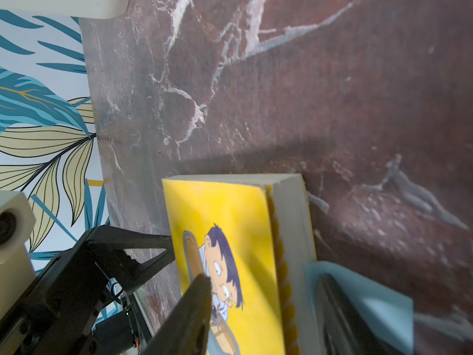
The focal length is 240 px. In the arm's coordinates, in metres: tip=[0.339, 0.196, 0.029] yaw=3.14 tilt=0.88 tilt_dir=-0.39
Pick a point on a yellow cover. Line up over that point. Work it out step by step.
Yellow cover: at (214, 211)
Going straight down, the gripper lands at: (263, 285)
Gap right in the image ≈ -0.038 m
Gap up in the image ≈ 0.016 m
Image right, in the arm's axes = (cos(yaw), sin(yaw)) = (cos(3.14), sin(3.14)) = (-1.000, 0.002)
Image up, in the arm's axes = (-sin(yaw), cos(yaw)) = (-0.002, -1.000)
Move = gap right × image right + gap up × image up = -0.038 × (-1.000, 0.002) + 0.016 × (-0.002, -1.000) = (0.038, -0.016) m
Goal = tip + move = (0.339, 0.196) + (0.038, -0.016) = (0.377, 0.180) m
Length of the move = √(0.038² + (-0.016)²) = 0.041 m
Lined up to begin with (within 0.02 m)? 0.041 ≥ 0.02, so no
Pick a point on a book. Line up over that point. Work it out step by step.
Book: at (240, 225)
Going straight down, the gripper lands at: (263, 285)
Gap right in the image ≈ -0.013 m
Gap up in the image ≈ 0.019 m
Image right, in the arm's axes = (cos(yaw), sin(yaw)) = (cos(3.14), sin(3.14)) = (-1.000, 0.002)
Image up, in the arm's axes = (-sin(yaw), cos(yaw)) = (-0.002, -1.000)
Move = gap right × image right + gap up × image up = -0.013 × (-1.000, 0.002) + 0.019 × (-0.002, -1.000) = (0.013, -0.019) m
Goal = tip + move = (0.339, 0.196) + (0.013, -0.019) = (0.352, 0.177) m
Length of the move = √(0.013² + (-0.019)²) = 0.023 m
Lined up to begin with (within 0.02 m)? 0.023 ≥ 0.02, so no
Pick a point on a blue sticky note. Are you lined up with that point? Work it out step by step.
Blue sticky note: at (384, 307)
Going straight down, the gripper lands at: (263, 285)
Gap right in the image ≈ 0.038 m
Gap up in the image ≈ 0.004 m
Image right, in the arm's axes = (cos(yaw), sin(yaw)) = (cos(3.14), sin(3.14)) = (-1.000, 0.002)
Image up, in the arm's axes = (-sin(yaw), cos(yaw)) = (-0.002, -1.000)
Move = gap right × image right + gap up × image up = 0.038 × (-1.000, 0.002) + 0.004 × (-0.002, -1.000) = (-0.038, -0.004) m
Goal = tip + move = (0.339, 0.196) + (-0.038, -0.004) = (0.301, 0.192) m
Length of the move = √((-0.038)² + (-0.004)²) = 0.038 m
Lined up (within 0.02 m)? 0.038 ≥ 0.02, so no
